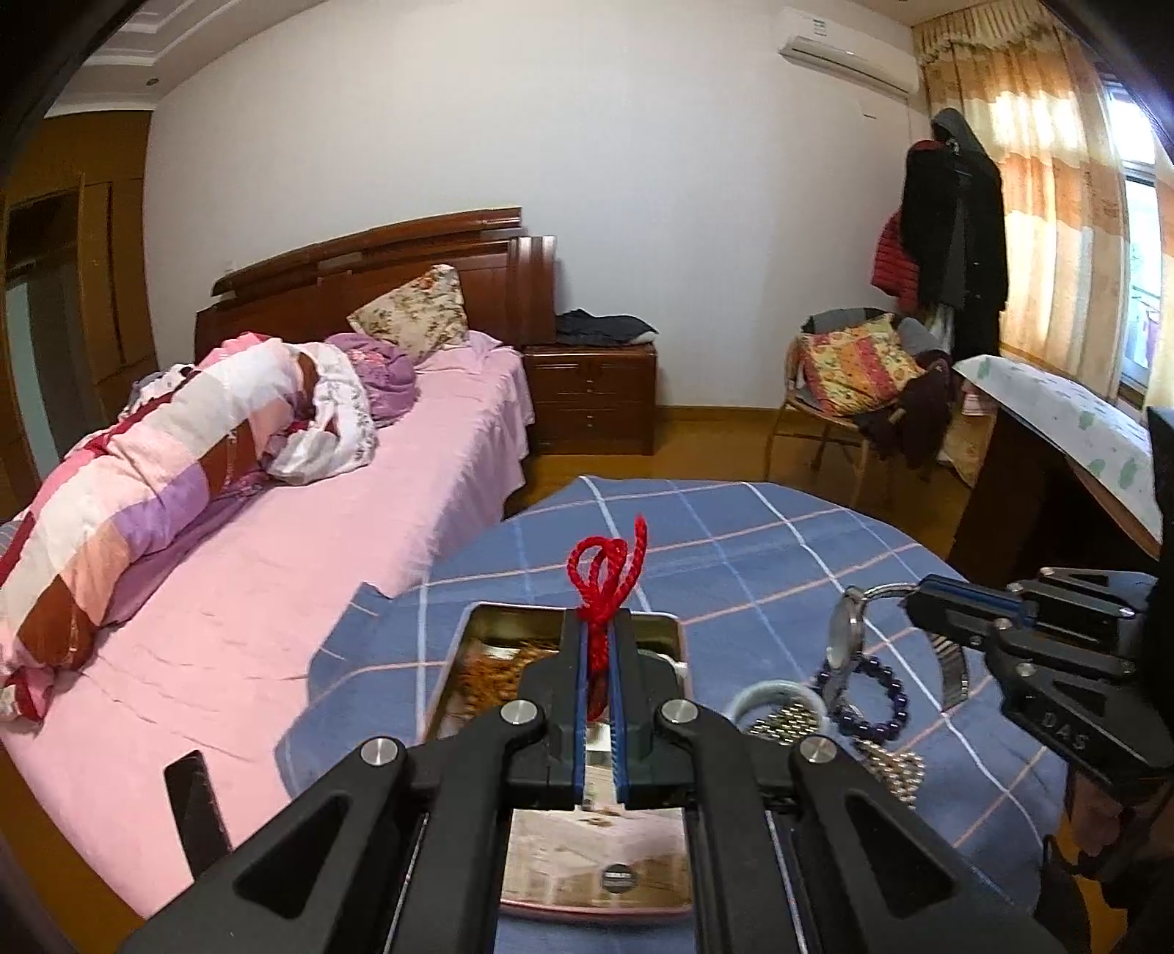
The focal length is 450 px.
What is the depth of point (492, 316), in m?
1.729
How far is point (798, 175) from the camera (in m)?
1.598
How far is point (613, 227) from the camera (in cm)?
176.9
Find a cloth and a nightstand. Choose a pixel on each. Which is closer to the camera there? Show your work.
Cloth: at (894, 273), depth ≈ 147.3 cm
Nightstand: at (593, 395), depth ≈ 178.9 cm
Depths: 147.3 < 178.9
Closer: cloth
